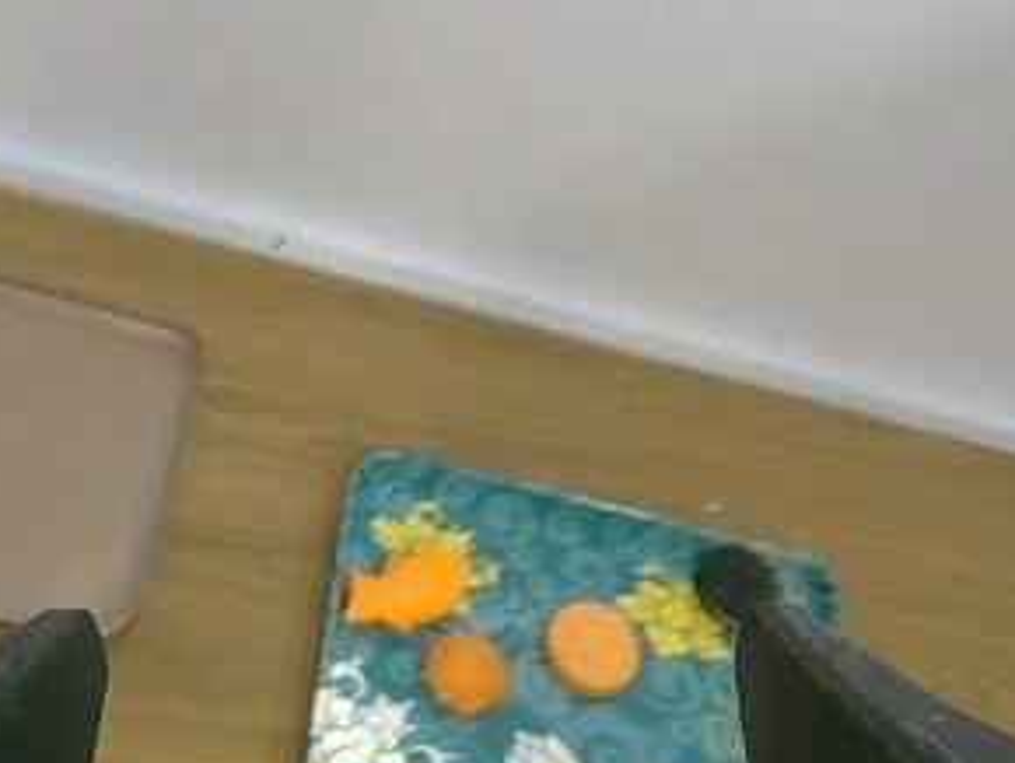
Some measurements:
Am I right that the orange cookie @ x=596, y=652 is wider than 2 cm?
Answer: yes
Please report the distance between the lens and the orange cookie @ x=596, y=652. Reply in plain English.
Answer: About 64.9 cm from the camera.
